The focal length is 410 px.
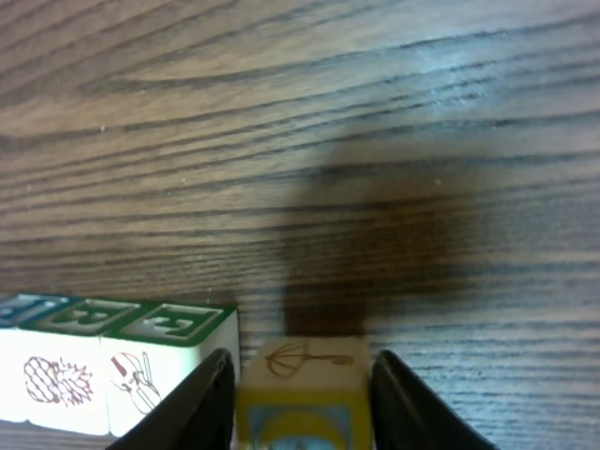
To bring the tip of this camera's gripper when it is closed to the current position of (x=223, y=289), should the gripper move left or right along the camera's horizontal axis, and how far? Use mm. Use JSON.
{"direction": "left", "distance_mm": 25}

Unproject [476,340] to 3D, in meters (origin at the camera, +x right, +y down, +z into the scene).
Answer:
(0.051, 0.033, 0.115)

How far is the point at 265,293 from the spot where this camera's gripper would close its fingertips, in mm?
38

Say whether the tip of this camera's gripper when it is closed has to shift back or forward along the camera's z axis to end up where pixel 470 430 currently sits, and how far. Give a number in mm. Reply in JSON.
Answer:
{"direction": "back", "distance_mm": 36}

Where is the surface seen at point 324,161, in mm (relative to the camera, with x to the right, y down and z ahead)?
(7, -18, 118)

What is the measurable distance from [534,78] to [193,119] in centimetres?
9.6

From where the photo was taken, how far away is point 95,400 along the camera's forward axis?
0.374 feet

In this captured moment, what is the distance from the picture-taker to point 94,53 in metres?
0.130

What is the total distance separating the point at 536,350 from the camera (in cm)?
11.2

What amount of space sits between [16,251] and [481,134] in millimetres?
164

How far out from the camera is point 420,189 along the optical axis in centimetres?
11.2

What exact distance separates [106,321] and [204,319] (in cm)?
3.0

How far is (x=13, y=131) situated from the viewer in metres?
0.143

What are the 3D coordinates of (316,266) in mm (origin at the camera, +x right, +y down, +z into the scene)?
(5, 13, 123)

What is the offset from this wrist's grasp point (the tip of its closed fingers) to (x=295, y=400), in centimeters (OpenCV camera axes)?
(-0.1, 0.1, -1.3)

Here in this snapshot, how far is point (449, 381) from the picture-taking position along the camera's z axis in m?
0.119

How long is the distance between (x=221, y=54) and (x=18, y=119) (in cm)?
8.0

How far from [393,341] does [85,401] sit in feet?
0.297

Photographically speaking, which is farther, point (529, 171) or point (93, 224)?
point (93, 224)

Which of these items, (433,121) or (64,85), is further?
(64,85)

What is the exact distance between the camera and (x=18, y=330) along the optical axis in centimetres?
11.9

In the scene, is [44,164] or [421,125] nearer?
[421,125]

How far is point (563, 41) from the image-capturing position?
0.324ft

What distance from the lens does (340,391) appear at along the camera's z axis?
83 mm

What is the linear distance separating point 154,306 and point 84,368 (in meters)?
0.028
